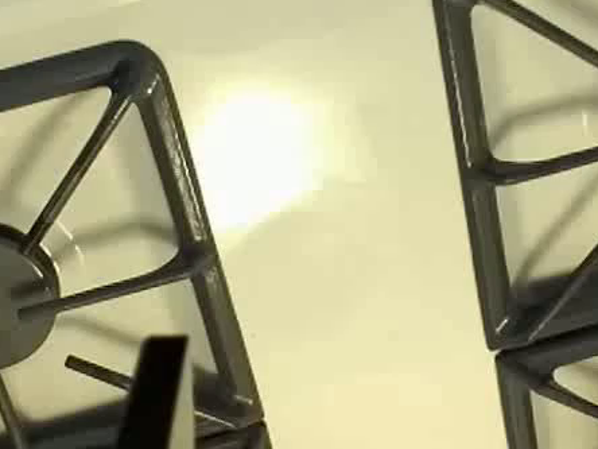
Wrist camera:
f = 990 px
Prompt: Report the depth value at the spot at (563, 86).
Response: 54.1 centimetres.

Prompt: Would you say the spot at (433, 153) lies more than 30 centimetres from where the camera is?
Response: Yes.

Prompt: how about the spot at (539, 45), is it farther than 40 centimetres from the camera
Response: Yes.

